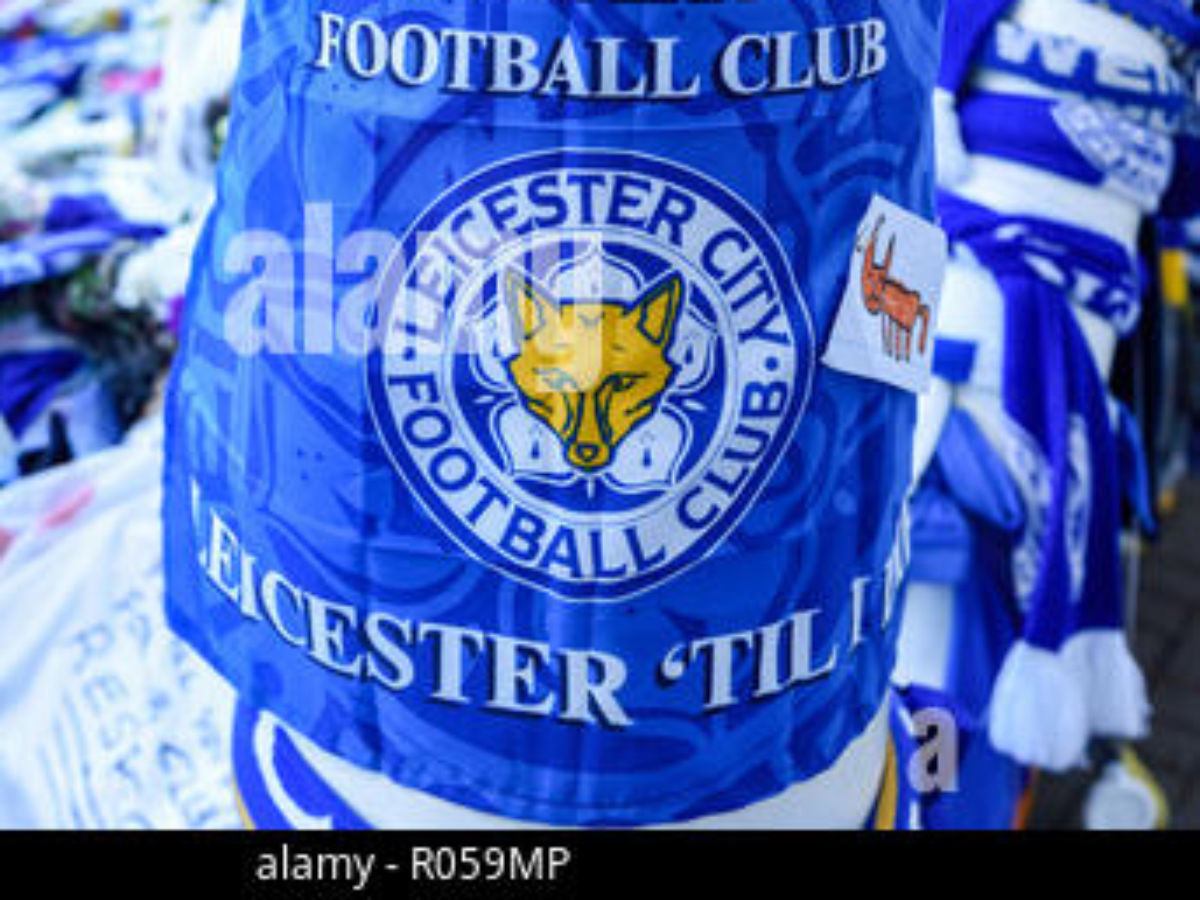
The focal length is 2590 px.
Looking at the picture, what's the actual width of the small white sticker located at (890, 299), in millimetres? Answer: 80
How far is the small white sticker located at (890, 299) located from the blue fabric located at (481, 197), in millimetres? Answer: 387
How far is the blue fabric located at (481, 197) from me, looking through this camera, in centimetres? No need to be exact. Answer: 215
